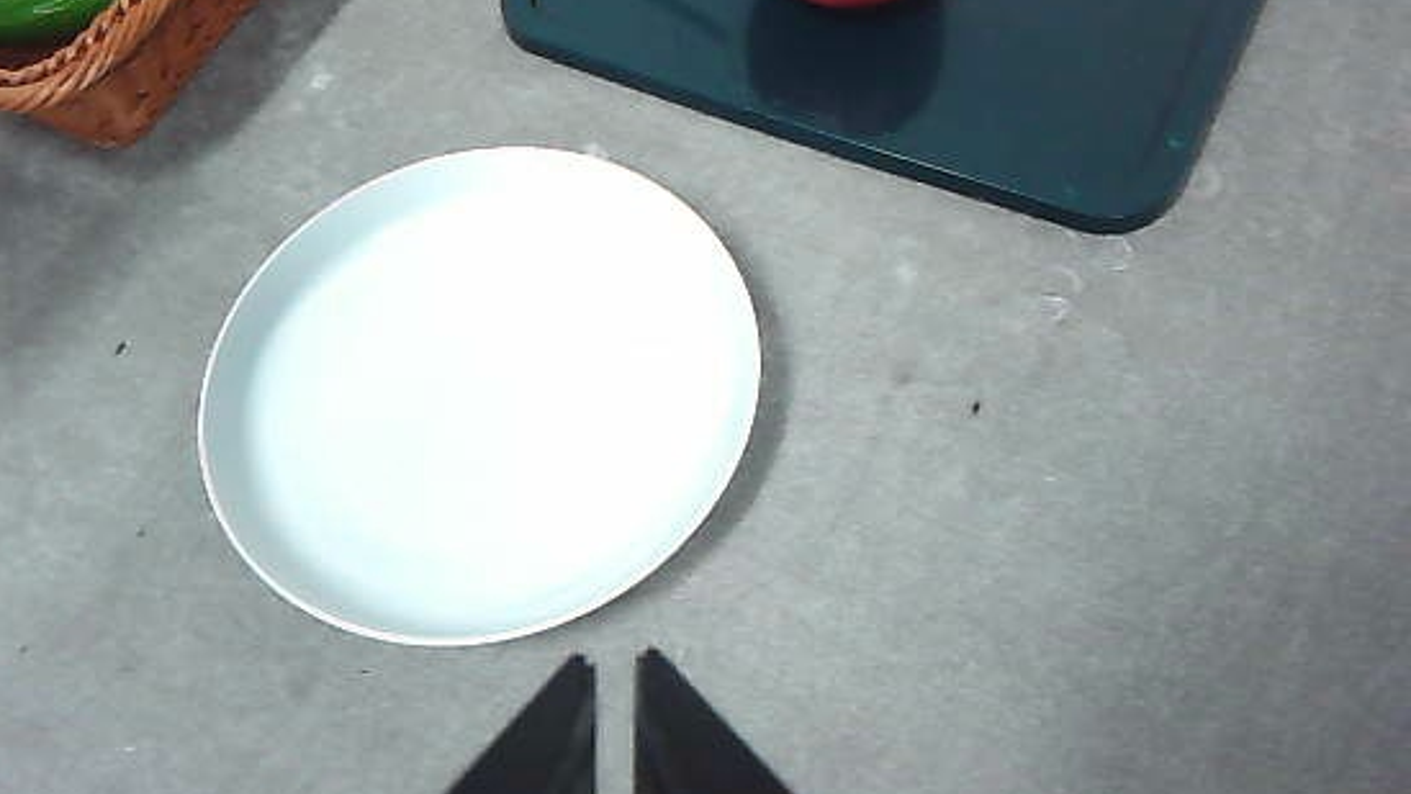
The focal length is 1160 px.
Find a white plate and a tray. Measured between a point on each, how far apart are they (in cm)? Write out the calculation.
White plate: pixel (481, 386), depth ≈ 39.0 cm
Tray: pixel (1047, 83), depth ≈ 42.0 cm
Offset across the image ≈ 22.9 cm
Depth offset = 42.0 − 39.0 = 3.0 cm
Straight-line distance = √(offset across the image² + depth offset²) = √(22.9² + 3.0²) = 23.1 cm
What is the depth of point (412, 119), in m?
0.459
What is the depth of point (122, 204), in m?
0.458
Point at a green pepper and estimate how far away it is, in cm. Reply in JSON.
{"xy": [50, 8], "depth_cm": 46.7}
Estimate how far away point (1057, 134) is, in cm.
40.8
